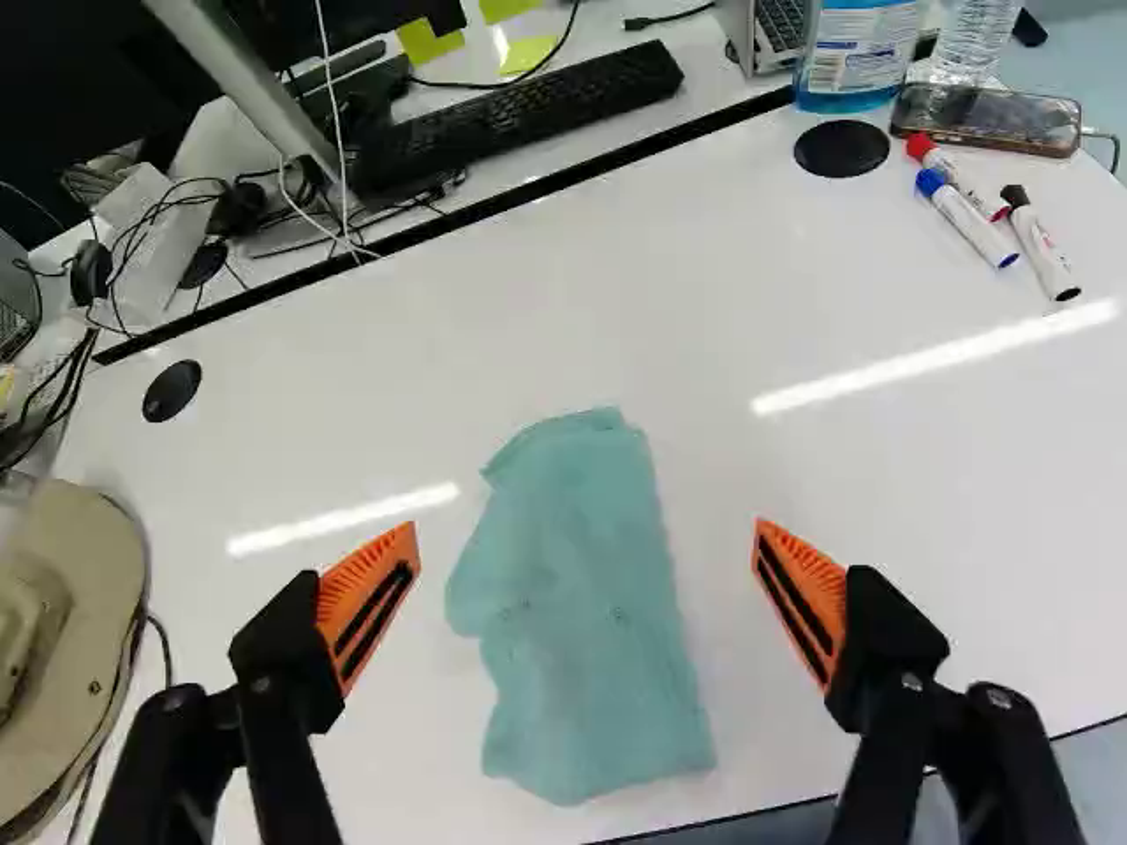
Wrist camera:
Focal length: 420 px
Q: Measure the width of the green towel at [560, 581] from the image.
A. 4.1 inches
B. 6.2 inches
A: B.
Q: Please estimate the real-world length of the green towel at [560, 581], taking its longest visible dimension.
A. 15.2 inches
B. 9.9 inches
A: B.
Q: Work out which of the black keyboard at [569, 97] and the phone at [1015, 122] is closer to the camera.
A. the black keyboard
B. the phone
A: B.
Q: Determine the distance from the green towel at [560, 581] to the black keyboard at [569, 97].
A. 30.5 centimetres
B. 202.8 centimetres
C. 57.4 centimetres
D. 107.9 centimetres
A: C.
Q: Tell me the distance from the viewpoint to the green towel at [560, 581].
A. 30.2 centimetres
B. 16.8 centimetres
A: A.
